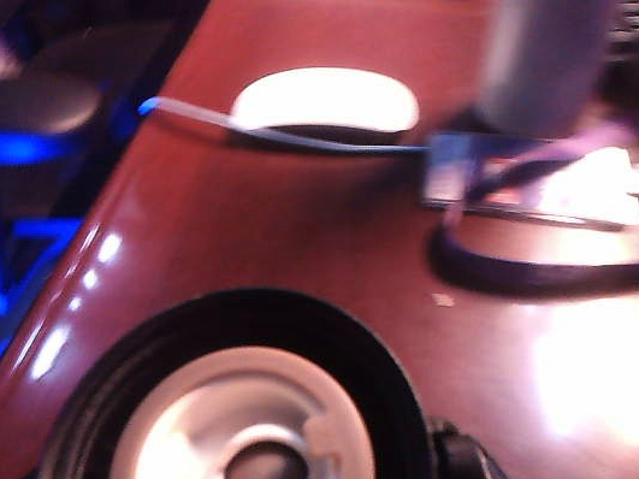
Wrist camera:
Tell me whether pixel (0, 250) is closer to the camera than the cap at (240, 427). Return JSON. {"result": false}
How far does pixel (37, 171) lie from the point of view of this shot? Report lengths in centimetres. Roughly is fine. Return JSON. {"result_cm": 74}
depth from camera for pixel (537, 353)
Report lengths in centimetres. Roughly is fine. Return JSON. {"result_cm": 23}
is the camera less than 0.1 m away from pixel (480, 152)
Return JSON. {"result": false}
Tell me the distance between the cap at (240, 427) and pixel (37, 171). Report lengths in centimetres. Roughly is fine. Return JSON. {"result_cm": 75}
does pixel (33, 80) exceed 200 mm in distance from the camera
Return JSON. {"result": true}
